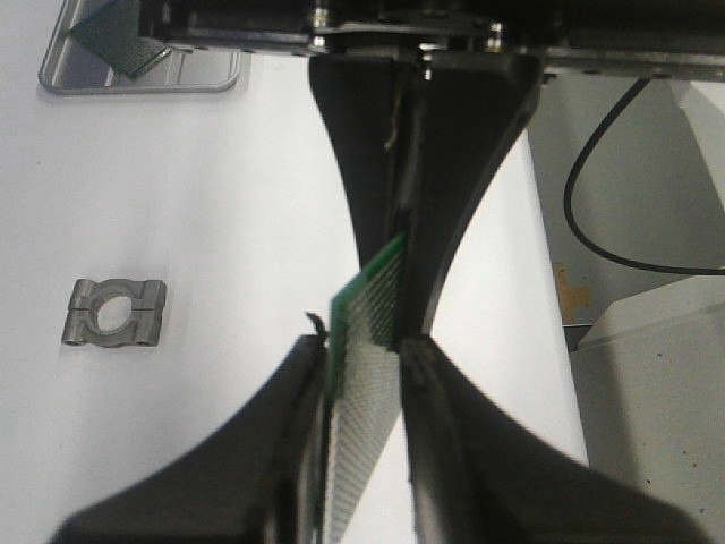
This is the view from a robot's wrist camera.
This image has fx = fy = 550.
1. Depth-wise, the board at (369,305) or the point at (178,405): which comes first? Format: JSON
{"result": "board at (369,305)"}
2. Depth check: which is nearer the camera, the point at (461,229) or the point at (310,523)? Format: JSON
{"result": "point at (310,523)"}
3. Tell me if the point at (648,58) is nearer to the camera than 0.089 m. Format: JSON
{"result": false}
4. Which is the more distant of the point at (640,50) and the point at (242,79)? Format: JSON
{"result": "point at (242,79)"}
